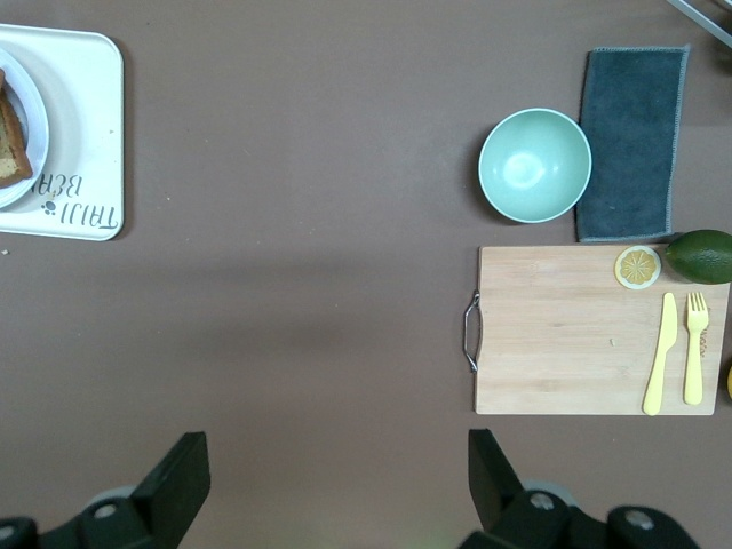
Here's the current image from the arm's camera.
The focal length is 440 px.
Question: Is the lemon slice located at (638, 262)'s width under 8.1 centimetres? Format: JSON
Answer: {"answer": true}

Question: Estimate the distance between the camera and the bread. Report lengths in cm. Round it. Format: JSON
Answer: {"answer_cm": 55}

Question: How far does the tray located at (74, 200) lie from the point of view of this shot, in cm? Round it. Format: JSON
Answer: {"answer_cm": 60}

